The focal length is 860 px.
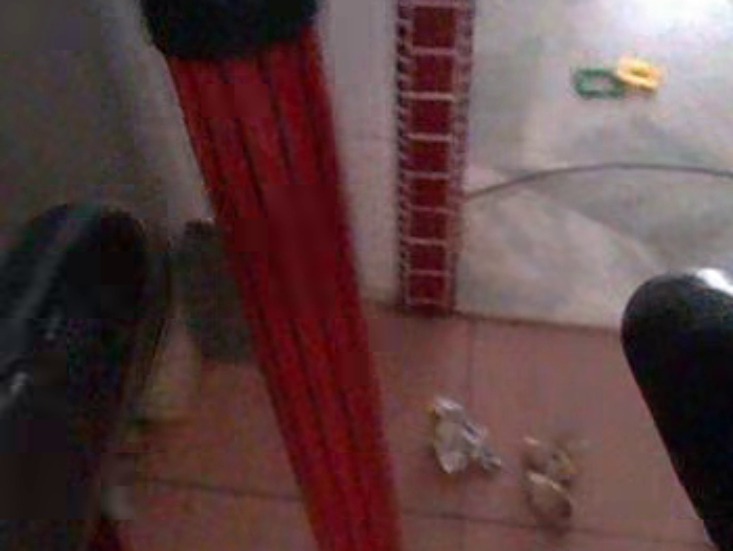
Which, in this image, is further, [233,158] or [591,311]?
[591,311]

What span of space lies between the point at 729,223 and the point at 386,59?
567 millimetres

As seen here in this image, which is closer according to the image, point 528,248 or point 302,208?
point 302,208

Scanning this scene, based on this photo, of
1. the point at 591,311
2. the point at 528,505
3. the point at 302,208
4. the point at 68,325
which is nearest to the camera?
the point at 68,325

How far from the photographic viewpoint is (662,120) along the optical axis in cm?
128.7

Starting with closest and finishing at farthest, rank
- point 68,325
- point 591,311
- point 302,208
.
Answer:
point 68,325 → point 302,208 → point 591,311

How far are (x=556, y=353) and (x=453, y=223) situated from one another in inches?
7.85

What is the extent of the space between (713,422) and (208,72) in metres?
0.062

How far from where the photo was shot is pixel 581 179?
1197mm

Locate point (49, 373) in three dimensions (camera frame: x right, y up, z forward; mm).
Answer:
(-27, -8, 72)

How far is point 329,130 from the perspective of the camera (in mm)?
100

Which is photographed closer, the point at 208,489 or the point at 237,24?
the point at 237,24

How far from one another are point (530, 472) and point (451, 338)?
19.8 centimetres

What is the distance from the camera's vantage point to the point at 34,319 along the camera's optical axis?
7.5 cm

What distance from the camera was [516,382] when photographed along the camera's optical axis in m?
0.963

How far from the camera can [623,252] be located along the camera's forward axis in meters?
1.092

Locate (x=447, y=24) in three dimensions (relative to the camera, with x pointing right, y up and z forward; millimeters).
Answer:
(74, 231, 784)

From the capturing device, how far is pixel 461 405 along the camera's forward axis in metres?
0.944

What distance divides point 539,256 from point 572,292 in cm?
7.0

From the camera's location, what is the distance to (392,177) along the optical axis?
91.5 centimetres

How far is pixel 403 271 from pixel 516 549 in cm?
33.3

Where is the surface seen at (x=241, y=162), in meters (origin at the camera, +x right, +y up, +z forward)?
(-0.014, 0.013, 0.097)

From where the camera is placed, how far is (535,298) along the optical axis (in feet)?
3.412
